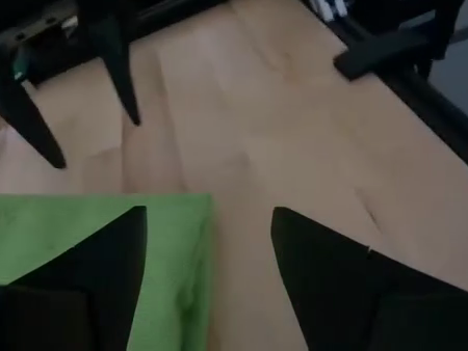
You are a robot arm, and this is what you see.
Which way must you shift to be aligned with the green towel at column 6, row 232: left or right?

Hmm, left.

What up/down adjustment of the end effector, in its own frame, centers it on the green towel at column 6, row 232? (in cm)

Shift 6.6 cm down.

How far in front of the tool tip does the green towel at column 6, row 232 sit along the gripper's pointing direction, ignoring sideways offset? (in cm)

Close to 10.4 cm.

